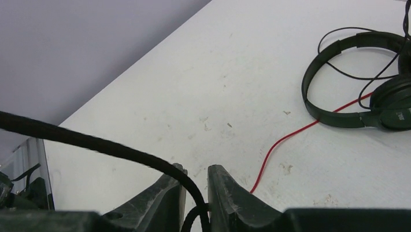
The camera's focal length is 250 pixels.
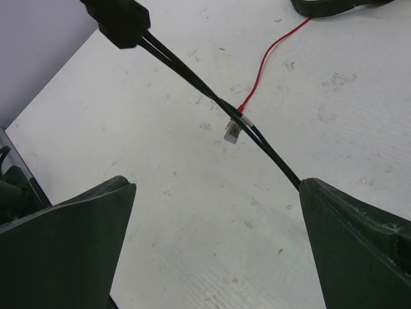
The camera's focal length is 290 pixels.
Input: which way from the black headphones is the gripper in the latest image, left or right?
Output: Left
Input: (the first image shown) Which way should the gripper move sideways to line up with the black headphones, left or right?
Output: Right
